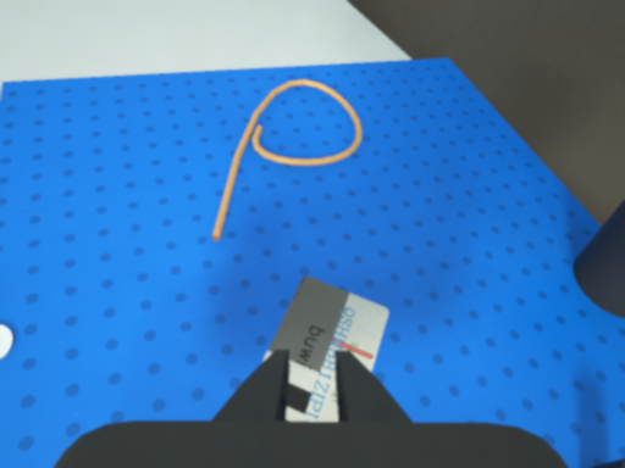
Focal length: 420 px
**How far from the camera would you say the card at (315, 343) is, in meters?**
Roughly 0.225 meters.

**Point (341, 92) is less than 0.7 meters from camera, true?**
yes

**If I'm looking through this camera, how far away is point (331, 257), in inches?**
Roughly 10.3 inches.

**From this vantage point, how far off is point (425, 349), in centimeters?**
Depth: 23.3 centimeters.

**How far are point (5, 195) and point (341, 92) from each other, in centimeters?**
Just about 26.2 centimeters.

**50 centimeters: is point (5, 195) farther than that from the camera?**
no

